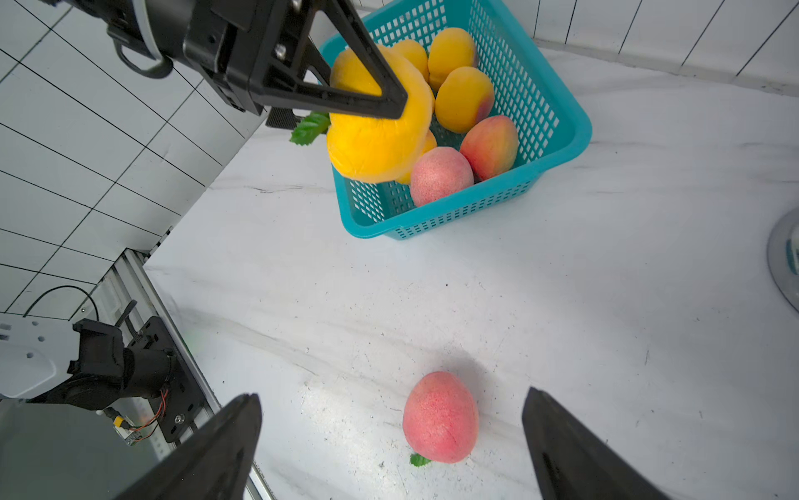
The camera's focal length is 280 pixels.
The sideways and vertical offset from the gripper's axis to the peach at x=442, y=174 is 6 centimetres to the right and 2 centimetres up.
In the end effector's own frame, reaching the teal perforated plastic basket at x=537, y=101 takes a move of 17 centimetres to the right, 9 centimetres up and 29 centimetres forward.
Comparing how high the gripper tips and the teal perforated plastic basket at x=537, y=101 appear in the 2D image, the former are lower.
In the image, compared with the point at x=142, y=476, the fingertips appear higher.
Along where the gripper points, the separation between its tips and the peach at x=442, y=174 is 26 centimetres.
